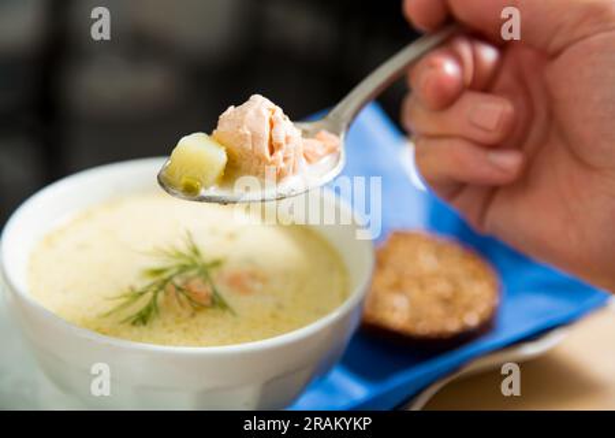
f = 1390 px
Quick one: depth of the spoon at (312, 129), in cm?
Roughly 53.4 cm from the viewpoint.
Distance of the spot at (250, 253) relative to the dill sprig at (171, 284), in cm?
That's roughly 4.2 cm.
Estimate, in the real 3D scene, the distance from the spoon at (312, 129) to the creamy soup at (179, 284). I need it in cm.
Around 7.9 cm.
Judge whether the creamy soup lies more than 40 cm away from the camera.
yes
